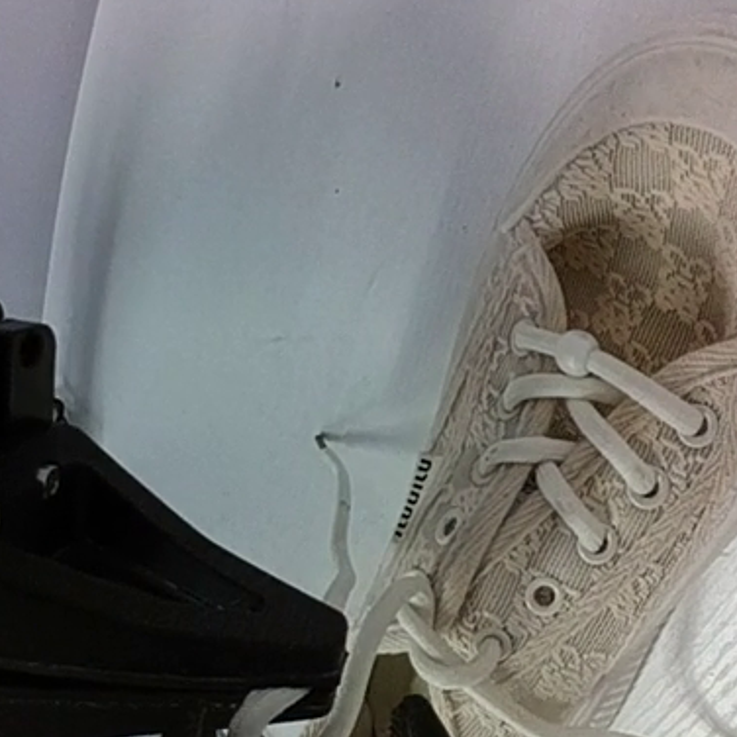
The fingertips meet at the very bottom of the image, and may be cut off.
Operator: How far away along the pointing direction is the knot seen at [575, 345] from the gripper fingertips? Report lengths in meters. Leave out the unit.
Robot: 0.06
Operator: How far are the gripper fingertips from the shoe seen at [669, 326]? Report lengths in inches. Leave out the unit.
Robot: 4
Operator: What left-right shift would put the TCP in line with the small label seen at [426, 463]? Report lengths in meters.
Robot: right 0.03
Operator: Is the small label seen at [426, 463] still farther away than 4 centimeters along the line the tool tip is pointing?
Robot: yes
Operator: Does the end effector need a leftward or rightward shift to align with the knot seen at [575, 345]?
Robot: right
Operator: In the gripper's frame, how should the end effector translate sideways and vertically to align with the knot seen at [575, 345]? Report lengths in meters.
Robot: right 0.05, up 0.04
